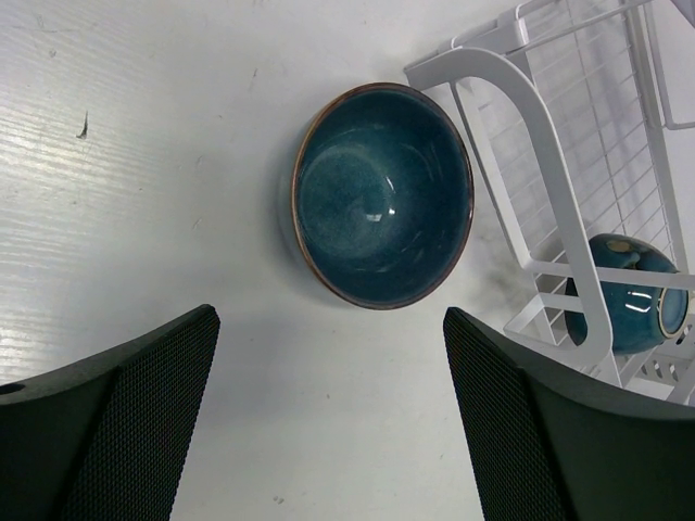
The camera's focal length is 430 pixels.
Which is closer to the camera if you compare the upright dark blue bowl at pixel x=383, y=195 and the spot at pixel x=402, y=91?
That's the spot at pixel x=402, y=91.
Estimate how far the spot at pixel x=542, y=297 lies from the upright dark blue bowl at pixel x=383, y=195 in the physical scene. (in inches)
Somewhere around 6.4 inches.
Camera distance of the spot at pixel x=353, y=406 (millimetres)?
I'd say 346 millimetres.
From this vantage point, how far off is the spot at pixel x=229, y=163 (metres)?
Looks like 0.277 metres.
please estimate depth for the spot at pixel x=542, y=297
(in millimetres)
Roughly 361 millimetres from the viewpoint.
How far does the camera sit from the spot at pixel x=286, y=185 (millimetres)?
Close to 298 millimetres.
